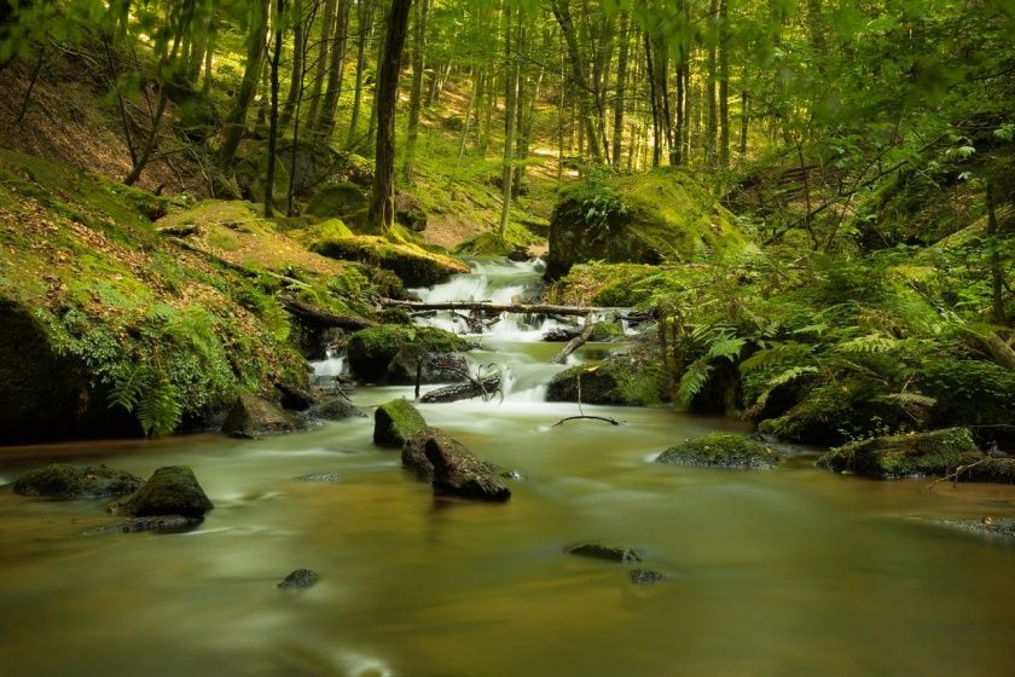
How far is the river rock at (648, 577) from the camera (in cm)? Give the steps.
Edges: (629, 576), (664, 576)
Real size ≈ 17.7 cm
Size in the image = 664 − 629 = 35 px
Focal length ≈ 760 px
Distance from the camera = focal length × real size ÷ size in the image = 760 × 17.7 ÷ 35 = 384.3 cm
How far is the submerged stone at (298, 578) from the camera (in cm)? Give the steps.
Edges: (280, 580), (319, 580)
Real size ≈ 19.6 cm
Size in the image = 319 − 280 = 39 px
Distance from the camera = focal length × real size ÷ size in the image = 760 × 19.6 ÷ 39 = 381.9 cm
